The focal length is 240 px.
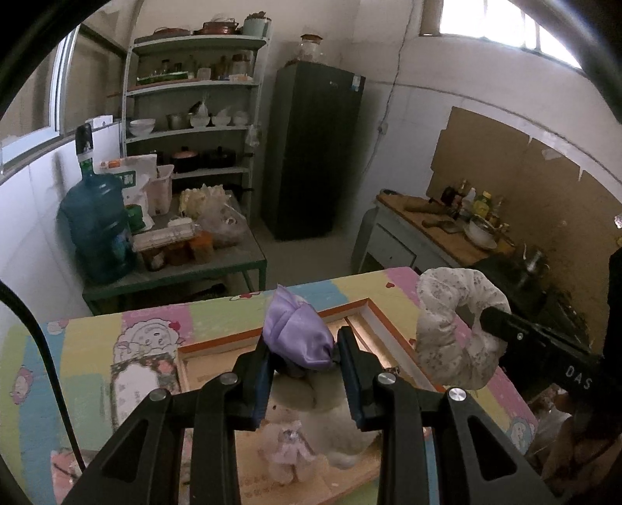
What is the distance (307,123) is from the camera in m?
1.441

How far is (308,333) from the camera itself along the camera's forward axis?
0.102 meters

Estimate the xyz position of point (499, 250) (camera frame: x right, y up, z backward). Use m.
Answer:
(0.894, 0.101, -0.853)

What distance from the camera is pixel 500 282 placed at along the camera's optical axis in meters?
0.640

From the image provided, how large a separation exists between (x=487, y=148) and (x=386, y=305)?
121.5 centimetres

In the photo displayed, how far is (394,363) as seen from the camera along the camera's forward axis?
31.5 cm

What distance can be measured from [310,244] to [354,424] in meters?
1.941

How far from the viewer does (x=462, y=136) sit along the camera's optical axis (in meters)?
1.018

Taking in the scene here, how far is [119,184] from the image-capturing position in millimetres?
605

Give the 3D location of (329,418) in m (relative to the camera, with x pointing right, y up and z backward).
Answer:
(0.009, -0.068, -0.095)

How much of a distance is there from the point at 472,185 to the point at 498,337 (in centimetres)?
133.5

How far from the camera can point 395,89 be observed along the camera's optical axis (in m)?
1.321

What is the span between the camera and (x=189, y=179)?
156.7 cm

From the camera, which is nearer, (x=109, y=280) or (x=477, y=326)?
(x=477, y=326)

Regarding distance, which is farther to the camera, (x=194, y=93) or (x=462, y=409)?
(x=194, y=93)

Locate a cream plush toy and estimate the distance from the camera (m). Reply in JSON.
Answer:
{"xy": [331, 420], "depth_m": 0.095}

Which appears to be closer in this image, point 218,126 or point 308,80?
point 308,80

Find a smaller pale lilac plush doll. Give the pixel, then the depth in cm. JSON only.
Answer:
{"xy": [290, 455], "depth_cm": 17.8}

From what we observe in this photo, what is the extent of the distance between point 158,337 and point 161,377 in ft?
0.368
